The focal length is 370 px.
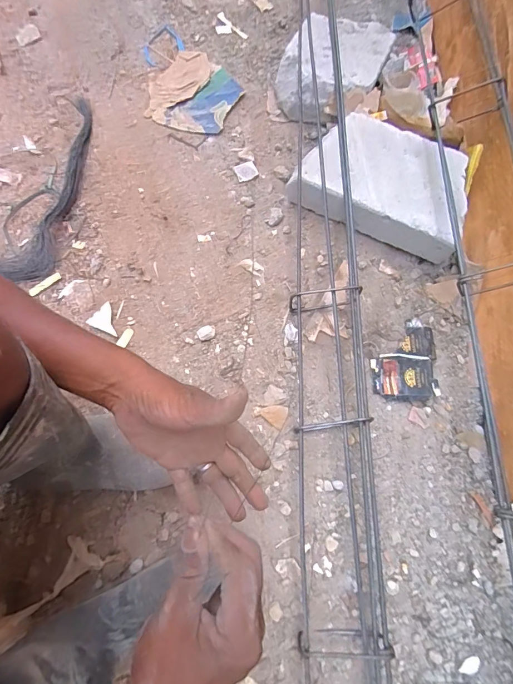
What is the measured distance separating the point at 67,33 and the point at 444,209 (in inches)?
33.94

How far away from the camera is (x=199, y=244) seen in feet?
2.269

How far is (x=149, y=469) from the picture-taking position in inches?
20.41

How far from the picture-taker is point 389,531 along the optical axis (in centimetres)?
56.2

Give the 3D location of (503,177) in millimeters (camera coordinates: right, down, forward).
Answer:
(416, -277, 619)

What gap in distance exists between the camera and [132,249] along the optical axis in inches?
26.79

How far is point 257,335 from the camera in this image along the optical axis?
2.111 feet

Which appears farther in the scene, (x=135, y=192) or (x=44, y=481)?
(x=135, y=192)

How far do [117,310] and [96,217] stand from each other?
197 mm

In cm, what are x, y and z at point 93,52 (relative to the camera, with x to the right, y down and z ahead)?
(-35.3, -62.5, 79.4)

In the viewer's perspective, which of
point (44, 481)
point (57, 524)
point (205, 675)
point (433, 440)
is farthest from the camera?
point (433, 440)

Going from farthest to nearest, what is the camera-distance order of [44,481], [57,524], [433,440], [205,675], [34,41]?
[34,41] > [433,440] > [57,524] > [44,481] > [205,675]

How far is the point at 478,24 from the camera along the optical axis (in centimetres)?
68.7

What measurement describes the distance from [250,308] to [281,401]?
0.174 m

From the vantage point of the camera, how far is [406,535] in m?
0.562

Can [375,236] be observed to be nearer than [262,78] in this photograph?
Yes

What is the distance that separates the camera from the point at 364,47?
2.400ft

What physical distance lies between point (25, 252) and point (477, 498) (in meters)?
0.859

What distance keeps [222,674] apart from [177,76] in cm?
95.5

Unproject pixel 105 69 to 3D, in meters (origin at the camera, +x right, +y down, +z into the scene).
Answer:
(-0.323, -0.583, 0.786)

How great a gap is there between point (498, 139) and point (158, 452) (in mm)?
747

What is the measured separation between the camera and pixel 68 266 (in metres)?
0.656

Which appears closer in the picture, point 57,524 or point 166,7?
point 57,524
